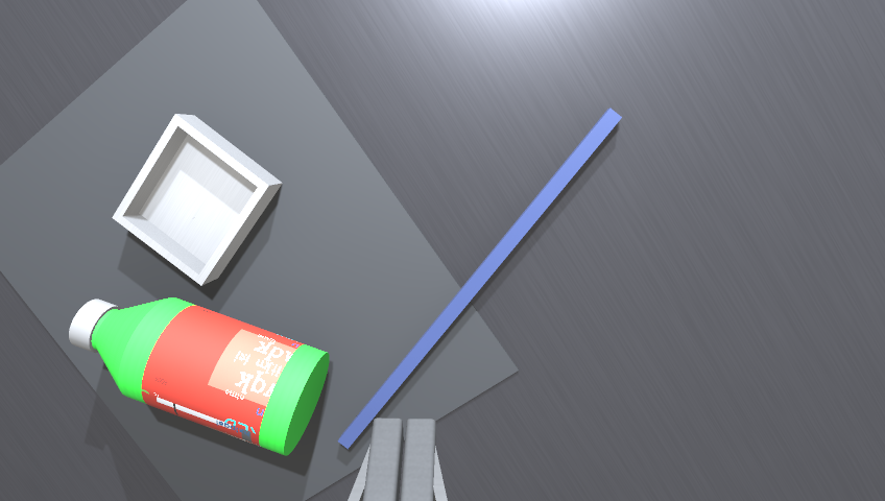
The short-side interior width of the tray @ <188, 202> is 2.3 in.
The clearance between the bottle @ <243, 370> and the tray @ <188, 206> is 0.5 in.
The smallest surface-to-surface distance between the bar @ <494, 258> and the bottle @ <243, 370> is 0.9 in.
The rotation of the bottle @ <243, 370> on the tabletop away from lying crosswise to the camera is 18 degrees.
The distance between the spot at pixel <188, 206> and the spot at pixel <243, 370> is 4.4 in.
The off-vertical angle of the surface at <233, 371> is 55 degrees.
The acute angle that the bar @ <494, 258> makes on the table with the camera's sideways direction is 52 degrees.
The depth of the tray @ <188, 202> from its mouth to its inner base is 0.6 in.
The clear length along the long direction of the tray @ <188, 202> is 2.6 in.
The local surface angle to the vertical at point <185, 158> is 90 degrees.
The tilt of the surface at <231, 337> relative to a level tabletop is 68 degrees.
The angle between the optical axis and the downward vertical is 13 degrees.
